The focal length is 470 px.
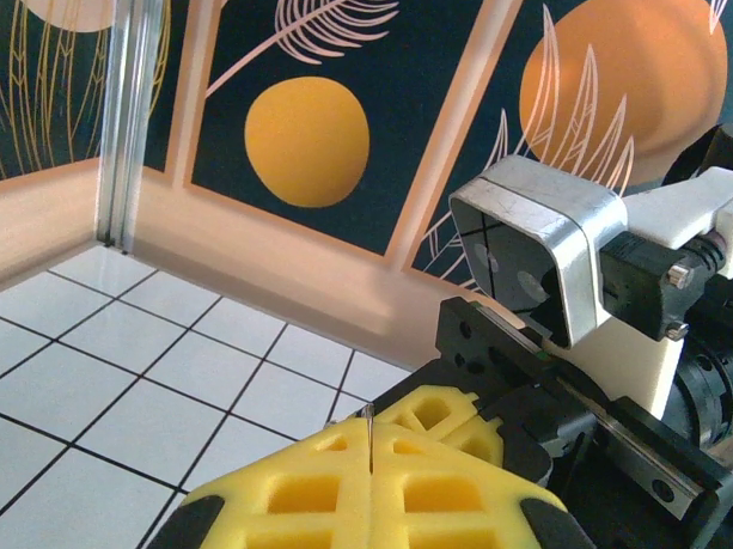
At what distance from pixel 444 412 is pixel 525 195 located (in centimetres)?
7.1

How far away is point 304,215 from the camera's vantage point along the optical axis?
0.691 metres

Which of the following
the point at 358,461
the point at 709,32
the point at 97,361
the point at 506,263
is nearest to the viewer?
the point at 358,461

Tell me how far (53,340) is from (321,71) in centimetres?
44.5

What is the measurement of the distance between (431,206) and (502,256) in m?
0.539

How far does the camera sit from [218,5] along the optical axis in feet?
1.954

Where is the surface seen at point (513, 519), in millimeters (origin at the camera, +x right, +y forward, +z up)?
(19, 60, -31)

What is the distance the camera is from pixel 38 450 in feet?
1.267

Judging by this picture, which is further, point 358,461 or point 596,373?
point 596,373

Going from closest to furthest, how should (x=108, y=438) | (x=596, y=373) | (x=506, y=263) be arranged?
(x=506, y=263), (x=596, y=373), (x=108, y=438)

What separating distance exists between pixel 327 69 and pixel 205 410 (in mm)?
438

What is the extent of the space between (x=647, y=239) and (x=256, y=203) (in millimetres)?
638

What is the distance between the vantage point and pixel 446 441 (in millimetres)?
137

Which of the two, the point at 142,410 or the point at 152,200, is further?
the point at 152,200

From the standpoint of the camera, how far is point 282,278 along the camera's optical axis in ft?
2.411

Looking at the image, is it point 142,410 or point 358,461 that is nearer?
point 358,461

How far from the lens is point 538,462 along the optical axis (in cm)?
12.6

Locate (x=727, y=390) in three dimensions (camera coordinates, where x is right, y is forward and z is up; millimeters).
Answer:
(132, 172, -42)

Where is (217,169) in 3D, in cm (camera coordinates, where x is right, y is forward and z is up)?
(-21.8, 68.5, 15.3)

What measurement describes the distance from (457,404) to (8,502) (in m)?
0.378

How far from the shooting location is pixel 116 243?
73.3cm

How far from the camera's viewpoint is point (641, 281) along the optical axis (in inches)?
4.15

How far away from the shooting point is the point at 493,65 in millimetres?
573
